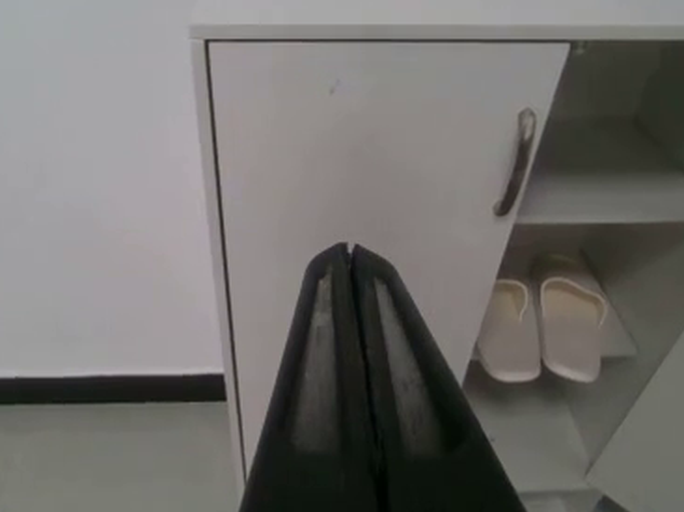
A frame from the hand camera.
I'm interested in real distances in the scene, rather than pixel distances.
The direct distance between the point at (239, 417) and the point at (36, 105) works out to 0.487 m.
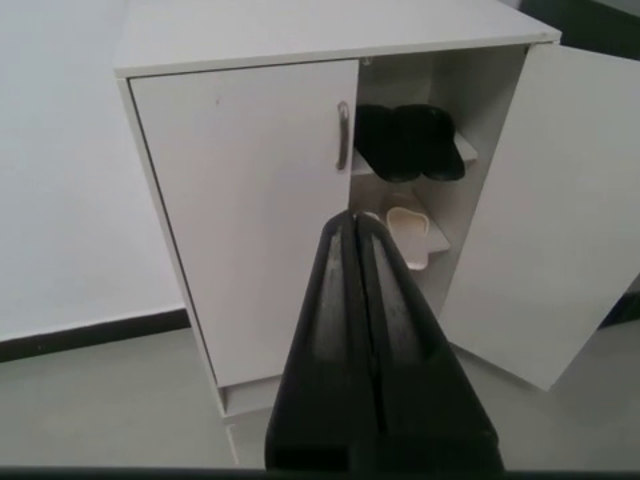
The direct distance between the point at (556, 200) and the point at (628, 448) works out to 0.792 m.
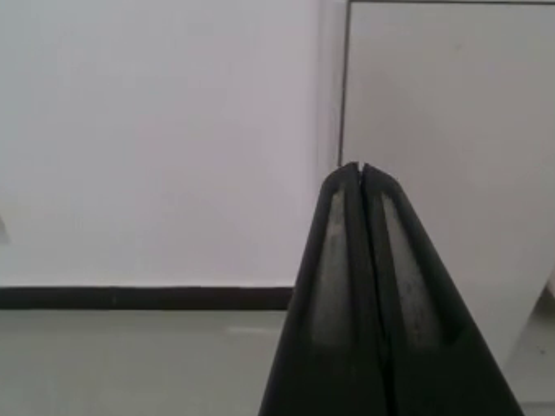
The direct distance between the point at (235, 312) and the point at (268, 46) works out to 0.645 m.
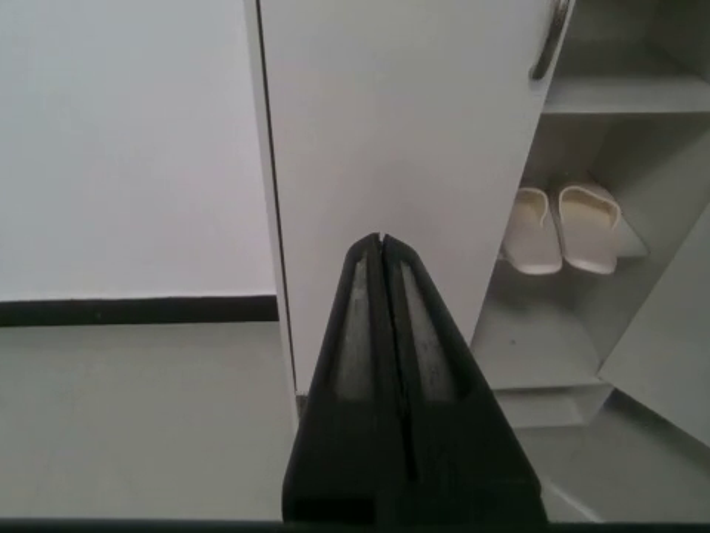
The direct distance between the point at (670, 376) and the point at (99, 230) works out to 1.038 m.
